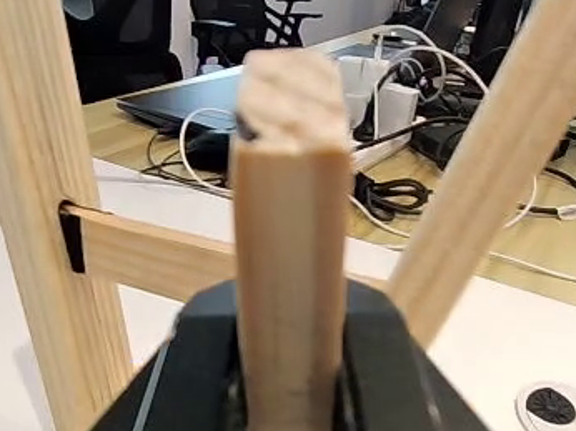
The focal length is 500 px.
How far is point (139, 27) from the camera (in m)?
1.498
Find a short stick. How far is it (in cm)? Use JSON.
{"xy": [290, 243], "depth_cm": 6.1}
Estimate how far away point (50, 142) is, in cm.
18.5
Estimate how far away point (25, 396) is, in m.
0.290
